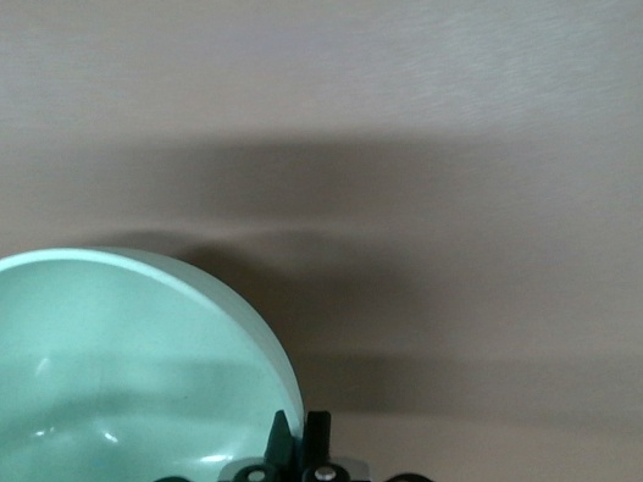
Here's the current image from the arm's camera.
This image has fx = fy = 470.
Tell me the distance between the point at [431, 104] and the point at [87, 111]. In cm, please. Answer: 13.4
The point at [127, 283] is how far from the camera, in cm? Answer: 17.7
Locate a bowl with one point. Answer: [88, 371]
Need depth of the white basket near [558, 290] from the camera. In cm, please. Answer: white basket not visible
